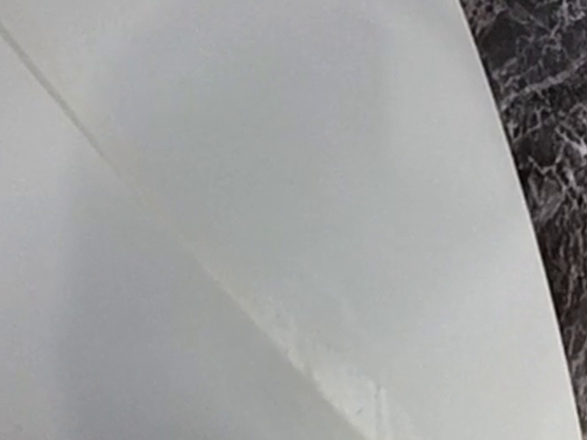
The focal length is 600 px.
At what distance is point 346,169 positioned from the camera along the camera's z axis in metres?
0.102

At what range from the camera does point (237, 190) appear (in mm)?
93

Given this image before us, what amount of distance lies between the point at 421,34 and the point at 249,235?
5.2 cm

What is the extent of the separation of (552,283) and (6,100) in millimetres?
112

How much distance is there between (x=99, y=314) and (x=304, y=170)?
0.130 ft

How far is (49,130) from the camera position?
8.0 cm

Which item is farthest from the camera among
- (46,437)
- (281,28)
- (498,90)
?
(498,90)

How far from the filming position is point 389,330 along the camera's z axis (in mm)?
104

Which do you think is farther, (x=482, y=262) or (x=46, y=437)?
(x=482, y=262)

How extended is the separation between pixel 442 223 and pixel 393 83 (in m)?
0.027

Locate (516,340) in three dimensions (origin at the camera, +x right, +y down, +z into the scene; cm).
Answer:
(4.6, 2.5, 11.7)

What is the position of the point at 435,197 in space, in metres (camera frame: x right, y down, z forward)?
(0.026, -0.004, 0.110)

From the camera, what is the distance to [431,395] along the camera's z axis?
0.107 metres

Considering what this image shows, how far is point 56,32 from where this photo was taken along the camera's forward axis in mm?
82

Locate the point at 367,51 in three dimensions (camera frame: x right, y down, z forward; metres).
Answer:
(0.013, -0.030, 0.105)

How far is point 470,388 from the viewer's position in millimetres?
111

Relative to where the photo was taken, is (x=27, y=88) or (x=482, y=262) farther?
(x=482, y=262)

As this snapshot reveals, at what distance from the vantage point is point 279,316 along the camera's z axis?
0.094m

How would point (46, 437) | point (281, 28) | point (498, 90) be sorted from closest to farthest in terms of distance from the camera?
1. point (46, 437)
2. point (281, 28)
3. point (498, 90)

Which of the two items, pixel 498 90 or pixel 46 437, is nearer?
pixel 46 437

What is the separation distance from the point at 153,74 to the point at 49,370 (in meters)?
0.046

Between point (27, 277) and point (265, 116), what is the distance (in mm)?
44

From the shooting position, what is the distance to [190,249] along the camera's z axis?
89mm
